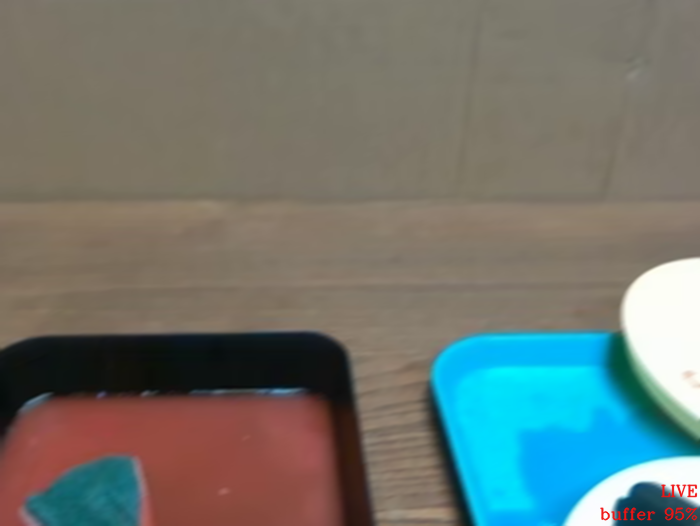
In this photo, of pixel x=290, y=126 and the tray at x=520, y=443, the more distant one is pixel x=290, y=126.
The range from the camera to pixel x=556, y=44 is 0.59 metres.
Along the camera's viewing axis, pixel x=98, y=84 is 0.57 metres out.
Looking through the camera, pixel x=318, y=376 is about 0.36 metres away.
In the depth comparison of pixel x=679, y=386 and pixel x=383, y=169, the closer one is pixel x=679, y=386.
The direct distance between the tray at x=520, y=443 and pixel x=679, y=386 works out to 0.10 metres.
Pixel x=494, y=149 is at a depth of 0.63 metres.
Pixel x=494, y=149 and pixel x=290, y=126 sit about 0.20 metres from each other.
